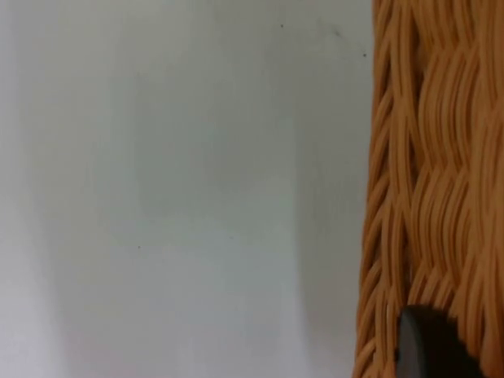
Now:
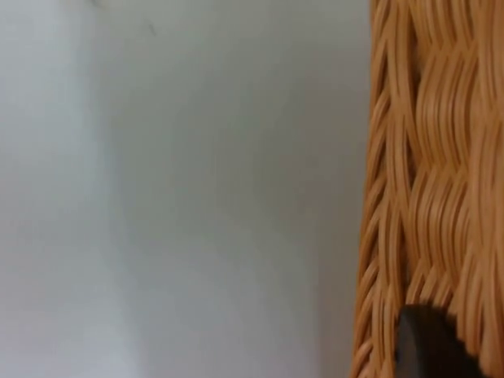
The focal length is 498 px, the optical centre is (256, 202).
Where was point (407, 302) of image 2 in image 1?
moved
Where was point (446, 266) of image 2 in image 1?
moved
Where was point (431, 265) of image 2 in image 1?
moved
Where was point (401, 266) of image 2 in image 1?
moved
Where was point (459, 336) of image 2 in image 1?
on the gripper
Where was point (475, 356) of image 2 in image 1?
on the gripper
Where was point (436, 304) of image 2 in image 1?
moved
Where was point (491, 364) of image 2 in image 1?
on the gripper
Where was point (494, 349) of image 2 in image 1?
on the gripper
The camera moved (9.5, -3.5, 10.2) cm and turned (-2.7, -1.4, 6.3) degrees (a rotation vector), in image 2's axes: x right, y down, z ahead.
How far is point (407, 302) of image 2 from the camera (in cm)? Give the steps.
In image 1: it moved, so can't triangulate
Estimated depth ~ 12.2 cm
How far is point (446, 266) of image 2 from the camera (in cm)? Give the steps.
In image 1: it moved, so can't triangulate
Estimated depth ~ 10.9 cm
